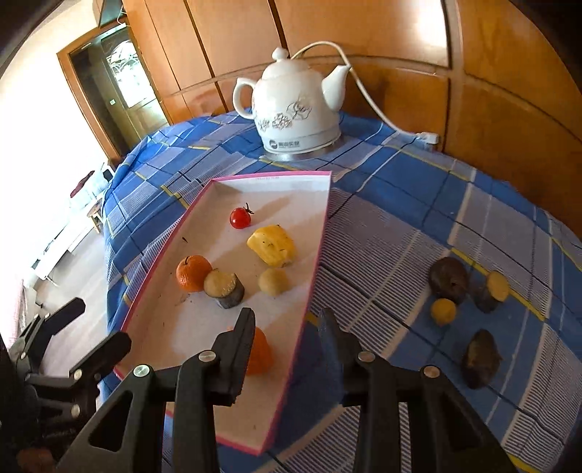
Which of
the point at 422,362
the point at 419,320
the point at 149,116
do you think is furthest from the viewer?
the point at 149,116

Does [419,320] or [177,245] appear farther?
[177,245]

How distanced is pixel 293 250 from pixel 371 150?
0.251 meters

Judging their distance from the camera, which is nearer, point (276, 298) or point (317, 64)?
point (276, 298)

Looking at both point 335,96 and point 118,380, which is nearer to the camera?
point 118,380

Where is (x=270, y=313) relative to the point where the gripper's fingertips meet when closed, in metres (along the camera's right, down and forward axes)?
(-0.016, 0.017, 0.067)

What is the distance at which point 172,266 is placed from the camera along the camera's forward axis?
0.849 ft

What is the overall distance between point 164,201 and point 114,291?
0.577 feet

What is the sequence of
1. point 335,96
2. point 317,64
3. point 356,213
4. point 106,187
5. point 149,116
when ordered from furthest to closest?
point 149,116 > point 106,187 > point 317,64 > point 335,96 > point 356,213

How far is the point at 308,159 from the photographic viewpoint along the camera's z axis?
34.7 cm

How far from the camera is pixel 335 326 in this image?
3.93 inches

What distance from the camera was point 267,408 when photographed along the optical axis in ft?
0.478

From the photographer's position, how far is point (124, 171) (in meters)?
0.613

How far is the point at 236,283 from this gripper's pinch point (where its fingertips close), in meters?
0.084

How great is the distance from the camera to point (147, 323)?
0.215m

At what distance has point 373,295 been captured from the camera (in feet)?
0.622

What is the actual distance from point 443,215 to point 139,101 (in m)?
4.544

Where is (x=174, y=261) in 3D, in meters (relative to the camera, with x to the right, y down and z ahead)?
(-0.144, 0.009, 0.261)

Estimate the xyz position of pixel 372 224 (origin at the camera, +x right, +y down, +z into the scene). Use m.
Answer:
(0.096, -0.033, 0.236)

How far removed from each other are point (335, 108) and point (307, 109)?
0.169ft

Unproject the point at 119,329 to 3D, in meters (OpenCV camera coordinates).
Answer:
(-0.216, 0.097, 0.217)

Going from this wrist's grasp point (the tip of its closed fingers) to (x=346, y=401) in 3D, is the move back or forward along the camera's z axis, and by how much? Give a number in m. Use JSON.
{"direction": "back", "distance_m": 0.065}

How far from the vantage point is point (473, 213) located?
21.4 centimetres

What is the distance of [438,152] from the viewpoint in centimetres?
30.7

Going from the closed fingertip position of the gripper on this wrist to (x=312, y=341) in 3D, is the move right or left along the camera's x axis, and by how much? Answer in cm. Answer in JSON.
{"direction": "right", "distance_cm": 2.1}

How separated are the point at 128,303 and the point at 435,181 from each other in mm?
456

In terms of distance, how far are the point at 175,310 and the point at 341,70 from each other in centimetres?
39.3
